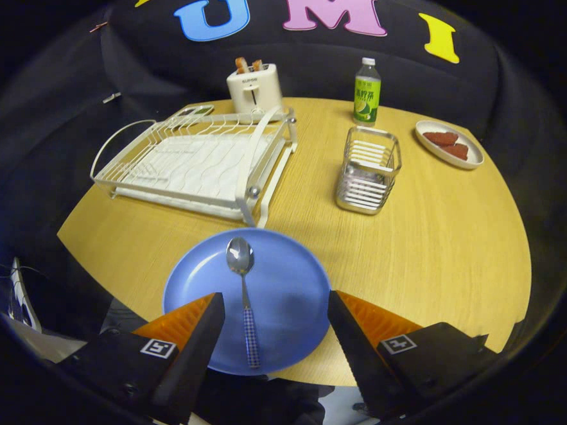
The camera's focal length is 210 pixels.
How far does the camera sit from the green bottle at pixel (366, 93)?
[A] 38.4 cm
[B] 24.4 cm
[C] 15.5 cm
[A]
Estimate how far from the lens the point at (284, 264) is.
[A] 5.1 cm
[B] 10.9 cm
[C] 2.4 cm
[D] 23.4 cm
[D]
Give me the depth of the point at (323, 361).
[A] 7.7 cm
[B] 11.1 cm
[C] 16.0 cm
[D] 23.1 cm
[C]
